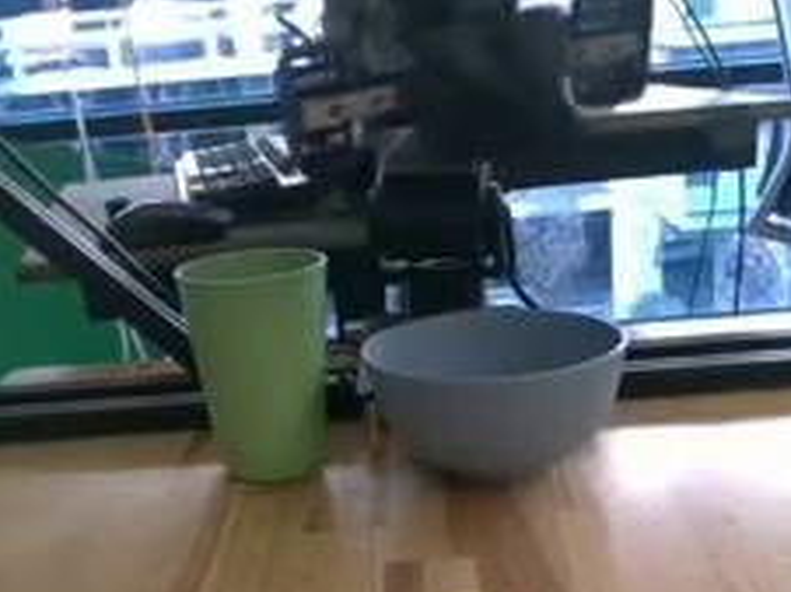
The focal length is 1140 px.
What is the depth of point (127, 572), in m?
0.569
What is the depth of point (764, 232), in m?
3.289
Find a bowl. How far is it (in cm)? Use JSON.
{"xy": [491, 432], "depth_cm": 60.7}
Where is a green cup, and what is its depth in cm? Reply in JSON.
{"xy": [257, 285], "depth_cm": 62.2}
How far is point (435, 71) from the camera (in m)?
0.497
